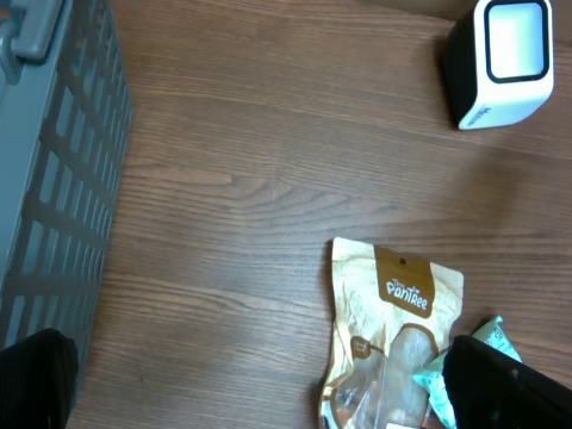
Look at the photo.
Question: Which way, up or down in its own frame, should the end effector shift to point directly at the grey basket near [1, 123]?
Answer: Shift up.

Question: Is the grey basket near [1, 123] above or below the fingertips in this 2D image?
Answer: In the 2D image, the grey basket near [1, 123] is above the fingertips.

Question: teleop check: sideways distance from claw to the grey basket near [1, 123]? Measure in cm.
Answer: Estimate: 10.4 cm to the left.

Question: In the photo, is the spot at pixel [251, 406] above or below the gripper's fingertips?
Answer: In the photo, the spot at pixel [251, 406] is below the gripper's fingertips.

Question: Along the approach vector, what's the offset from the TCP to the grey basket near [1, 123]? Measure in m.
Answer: 0.087 m forward.

